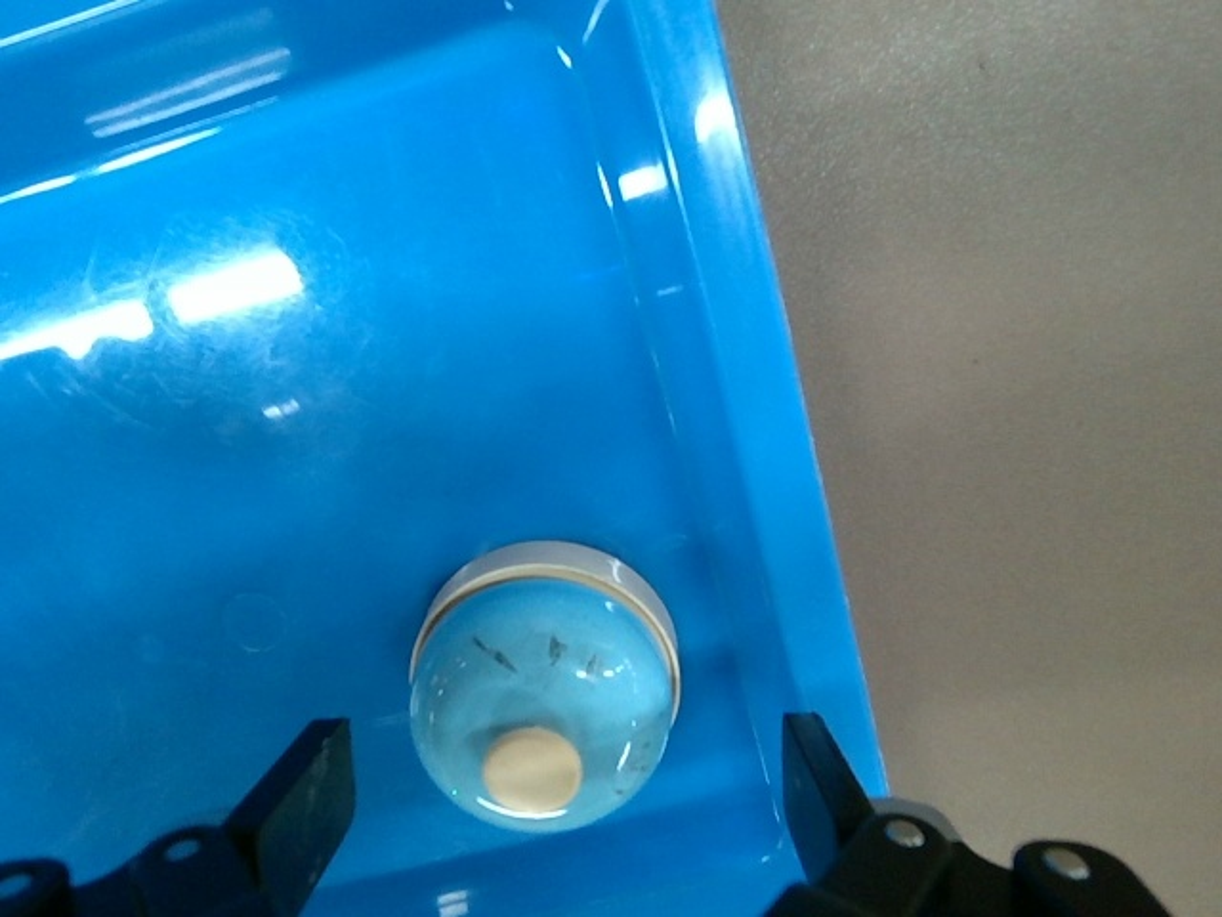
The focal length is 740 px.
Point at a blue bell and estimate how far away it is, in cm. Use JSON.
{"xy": [543, 688], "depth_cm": 14.5}
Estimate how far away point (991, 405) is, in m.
0.169
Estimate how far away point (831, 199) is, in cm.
15.7
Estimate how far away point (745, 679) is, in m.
0.183
